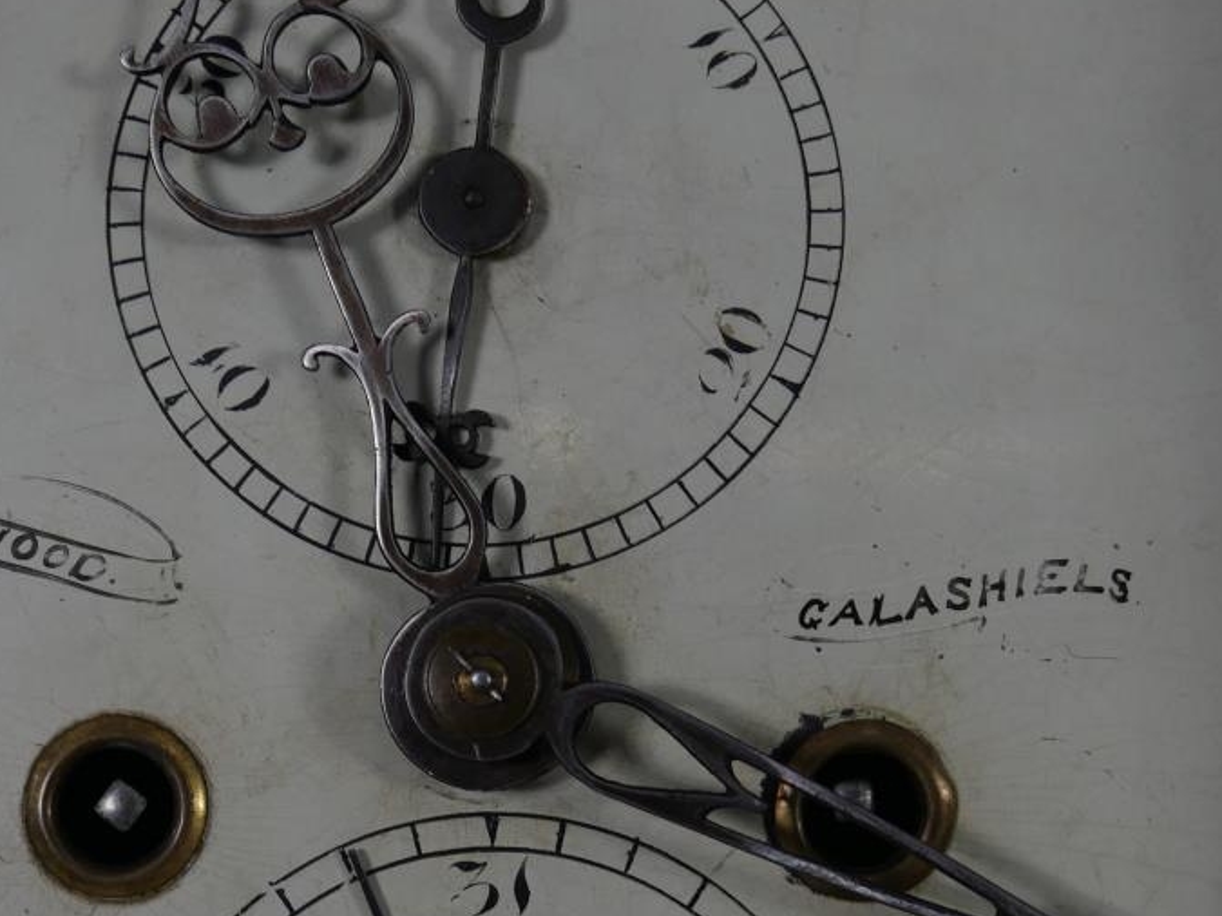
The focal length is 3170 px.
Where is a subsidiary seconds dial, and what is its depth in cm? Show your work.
Position in the image: (598, 261)
Endpoints: (218, 478), (772, 6)
Span in the image = √((772 - 218)² + (478 - 6)²) = 728 px
Physical span ≈ 7.3 cm
Depth = focal length × physical span / span in the image = 3170 × 7.3 / 728 = 31.8 cm
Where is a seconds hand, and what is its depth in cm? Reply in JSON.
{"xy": [475, 203], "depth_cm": 31.2}
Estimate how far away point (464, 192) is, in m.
0.312
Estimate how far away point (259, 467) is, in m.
0.315
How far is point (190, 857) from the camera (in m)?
0.313
